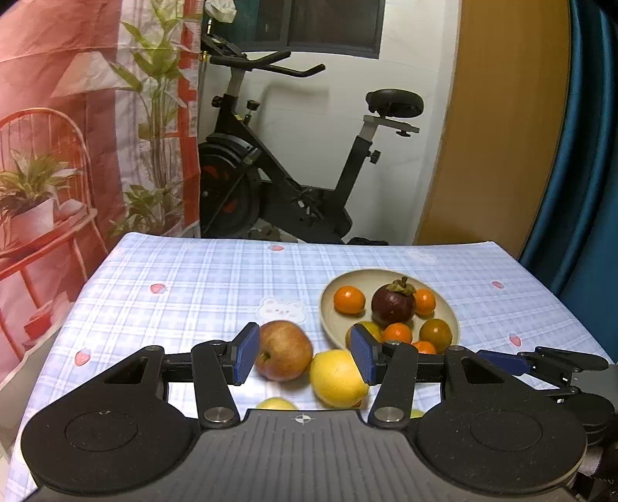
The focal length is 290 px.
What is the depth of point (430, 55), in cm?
91.5
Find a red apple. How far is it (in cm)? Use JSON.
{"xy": [284, 349], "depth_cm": 25.8}
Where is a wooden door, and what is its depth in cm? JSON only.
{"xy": [498, 127], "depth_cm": 50.9}
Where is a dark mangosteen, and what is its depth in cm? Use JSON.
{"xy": [393, 304], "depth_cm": 32.8}
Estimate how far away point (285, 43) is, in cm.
115.7
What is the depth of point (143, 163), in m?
0.806
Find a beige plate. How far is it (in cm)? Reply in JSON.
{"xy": [332, 309], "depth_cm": 37.4}
